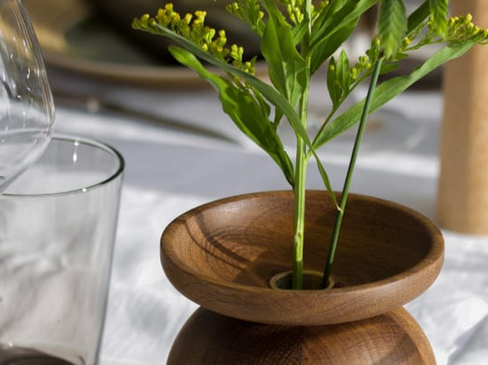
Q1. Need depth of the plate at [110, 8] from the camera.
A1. Its depth is about 128 cm.

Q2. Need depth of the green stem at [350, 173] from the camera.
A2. Its depth is about 74 cm.

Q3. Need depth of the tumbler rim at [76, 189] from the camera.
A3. Its depth is about 85 cm.

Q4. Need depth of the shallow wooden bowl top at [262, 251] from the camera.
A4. Its depth is about 80 cm.

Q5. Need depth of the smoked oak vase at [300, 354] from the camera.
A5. Its depth is about 73 cm.

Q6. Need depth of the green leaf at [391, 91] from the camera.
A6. Its depth is about 74 cm.

